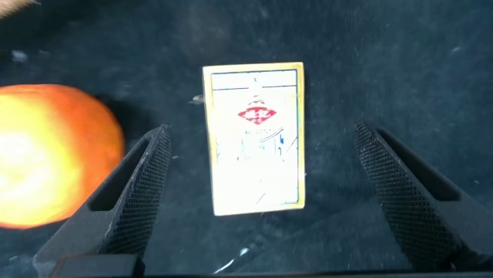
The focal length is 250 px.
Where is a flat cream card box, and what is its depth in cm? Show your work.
Position in the image: (255, 139)
Edges: (252, 64), (260, 211)
Span in the image = sqrt((260 - 252)^2 + (211 - 64)^2) = 147 px
Actual span ≈ 9.7 cm
Distance = focal length * actual span / span in the image = 250 * 9.7 / 147 = 16.5 cm
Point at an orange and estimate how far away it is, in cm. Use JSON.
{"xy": [51, 154], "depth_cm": 10.7}
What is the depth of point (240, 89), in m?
0.153
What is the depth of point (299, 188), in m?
0.169
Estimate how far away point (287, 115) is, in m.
0.159
